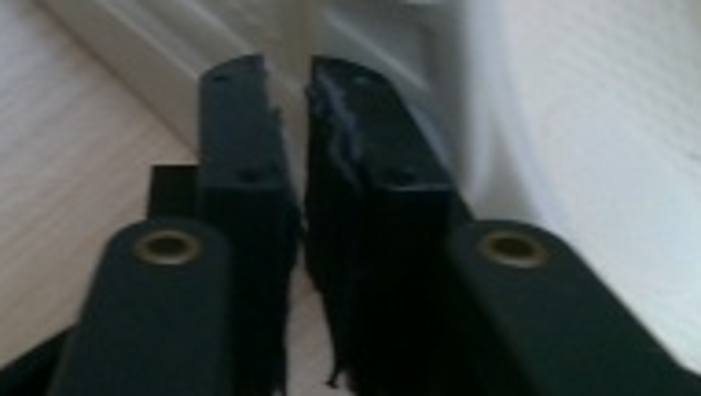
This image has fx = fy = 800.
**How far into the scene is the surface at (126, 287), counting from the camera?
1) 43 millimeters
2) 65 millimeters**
2) 65 millimeters

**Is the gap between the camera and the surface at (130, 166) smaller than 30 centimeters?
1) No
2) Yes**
2) Yes

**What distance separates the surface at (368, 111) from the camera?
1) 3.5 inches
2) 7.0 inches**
1) 3.5 inches

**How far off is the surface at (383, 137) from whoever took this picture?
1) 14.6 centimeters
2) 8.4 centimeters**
2) 8.4 centimeters

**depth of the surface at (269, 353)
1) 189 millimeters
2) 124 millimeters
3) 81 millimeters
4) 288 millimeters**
3) 81 millimeters

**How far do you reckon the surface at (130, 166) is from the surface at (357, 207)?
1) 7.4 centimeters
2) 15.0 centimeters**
1) 7.4 centimeters

